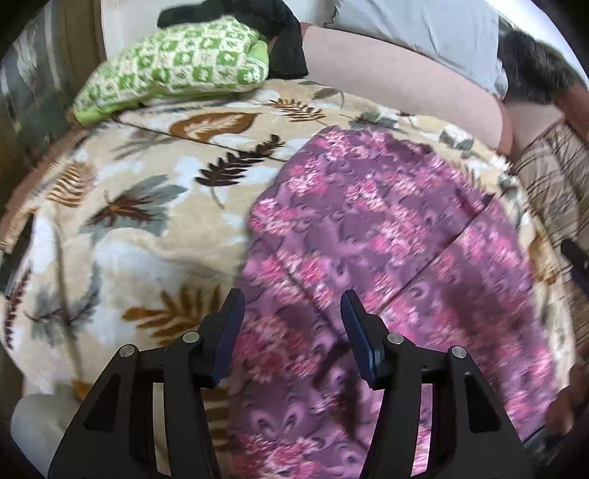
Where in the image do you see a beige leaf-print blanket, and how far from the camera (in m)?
[122,228], 0.196 m

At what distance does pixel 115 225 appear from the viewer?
8.44 inches

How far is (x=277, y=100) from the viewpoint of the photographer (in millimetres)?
441

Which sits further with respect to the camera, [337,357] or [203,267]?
[203,267]

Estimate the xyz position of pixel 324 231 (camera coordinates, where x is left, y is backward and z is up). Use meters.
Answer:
(-0.032, -0.216, 0.010)

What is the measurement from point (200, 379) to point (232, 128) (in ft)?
1.236

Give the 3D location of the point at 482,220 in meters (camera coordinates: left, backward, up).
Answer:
(-0.266, -0.233, 0.029)

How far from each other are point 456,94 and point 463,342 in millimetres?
605

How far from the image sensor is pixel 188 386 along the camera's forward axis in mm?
52

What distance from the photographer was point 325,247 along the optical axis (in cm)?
20.6

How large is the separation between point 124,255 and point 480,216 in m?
0.441

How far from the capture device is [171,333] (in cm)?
16.2

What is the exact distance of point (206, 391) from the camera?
0.141m

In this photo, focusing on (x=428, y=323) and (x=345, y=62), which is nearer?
(x=428, y=323)

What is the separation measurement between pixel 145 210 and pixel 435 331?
0.348 meters

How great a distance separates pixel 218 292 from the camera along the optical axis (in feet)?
0.623

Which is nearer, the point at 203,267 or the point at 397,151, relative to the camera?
the point at 203,267

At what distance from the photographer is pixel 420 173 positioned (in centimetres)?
31.9
